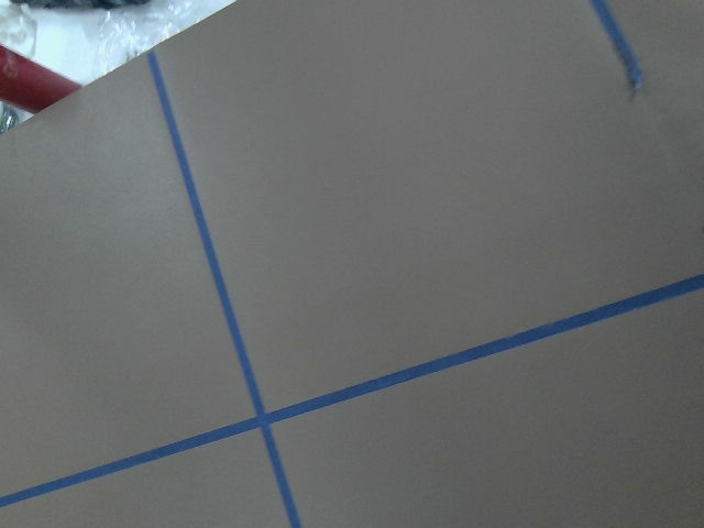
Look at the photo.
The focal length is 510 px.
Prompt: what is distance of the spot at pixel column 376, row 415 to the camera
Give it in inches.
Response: The depth is 17.3 inches.

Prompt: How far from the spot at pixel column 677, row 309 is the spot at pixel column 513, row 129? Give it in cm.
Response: I'd say 18.7 centimetres.

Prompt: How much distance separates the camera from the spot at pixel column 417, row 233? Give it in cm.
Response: I'd estimate 44.0 centimetres.

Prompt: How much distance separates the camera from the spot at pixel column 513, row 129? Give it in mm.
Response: It's roughly 423 millimetres from the lens.

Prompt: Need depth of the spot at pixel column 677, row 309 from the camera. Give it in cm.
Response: Looks like 38.0 centimetres.

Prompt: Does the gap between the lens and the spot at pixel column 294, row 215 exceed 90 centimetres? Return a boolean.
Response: False

